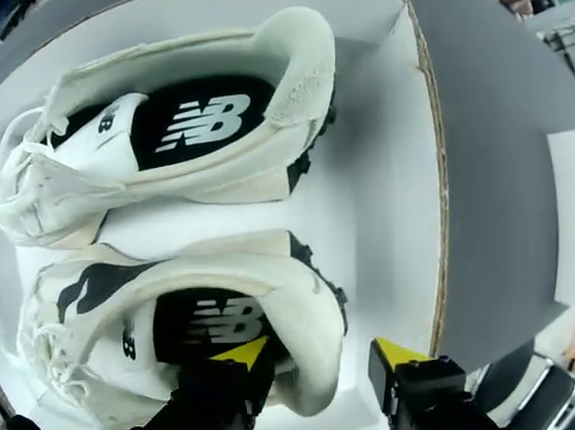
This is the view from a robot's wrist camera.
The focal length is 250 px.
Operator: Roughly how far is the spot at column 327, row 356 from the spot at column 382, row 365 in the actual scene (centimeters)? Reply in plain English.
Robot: Around 2.3 centimeters.
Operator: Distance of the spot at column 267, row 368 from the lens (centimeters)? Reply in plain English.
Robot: About 9.6 centimeters from the camera.
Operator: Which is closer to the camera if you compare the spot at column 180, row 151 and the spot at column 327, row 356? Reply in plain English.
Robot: Should be the spot at column 327, row 356.
